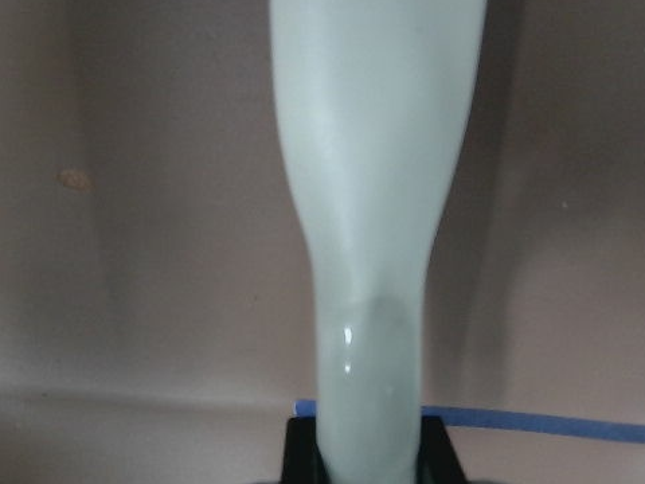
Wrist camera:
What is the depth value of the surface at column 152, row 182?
Its depth is about 0.194 meters.
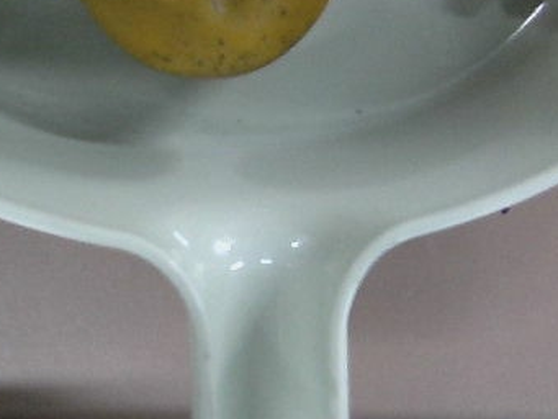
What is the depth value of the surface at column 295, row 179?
Its depth is about 0.160 meters.
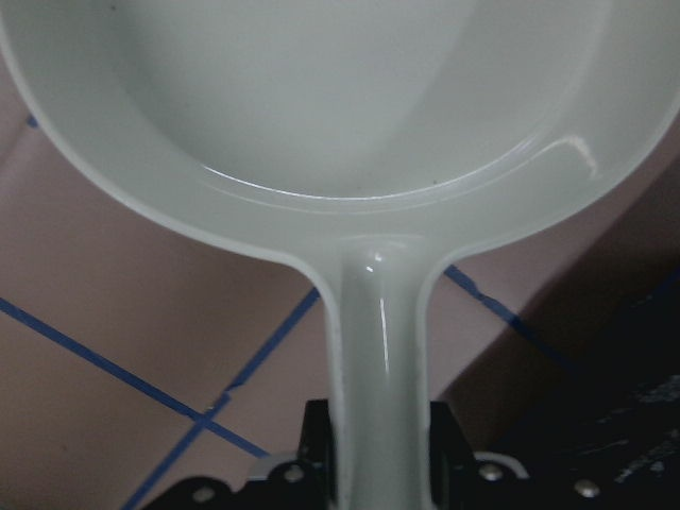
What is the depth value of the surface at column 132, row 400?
Its depth is about 0.428 meters.
